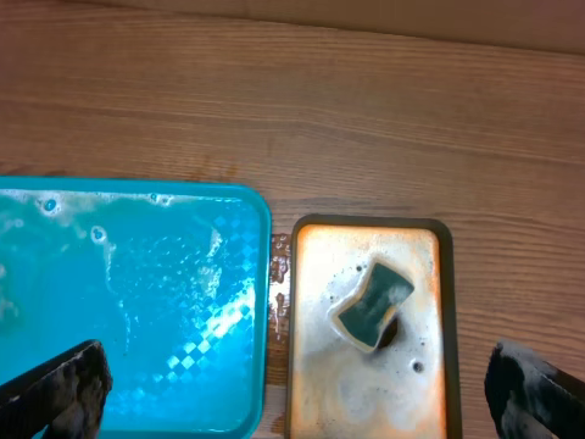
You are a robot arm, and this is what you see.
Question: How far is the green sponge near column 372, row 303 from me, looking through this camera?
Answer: About 44.7cm

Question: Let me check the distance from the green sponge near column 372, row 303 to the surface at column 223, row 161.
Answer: About 25.7cm

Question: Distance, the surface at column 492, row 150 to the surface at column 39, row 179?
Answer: About 58.8cm

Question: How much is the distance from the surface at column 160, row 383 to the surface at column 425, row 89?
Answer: About 50.6cm

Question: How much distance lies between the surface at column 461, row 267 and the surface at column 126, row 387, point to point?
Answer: About 42.1cm

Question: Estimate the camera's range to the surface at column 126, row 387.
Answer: About 45.0cm

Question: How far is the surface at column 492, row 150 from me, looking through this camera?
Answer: About 52.4cm

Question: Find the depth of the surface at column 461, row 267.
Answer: About 48.7cm

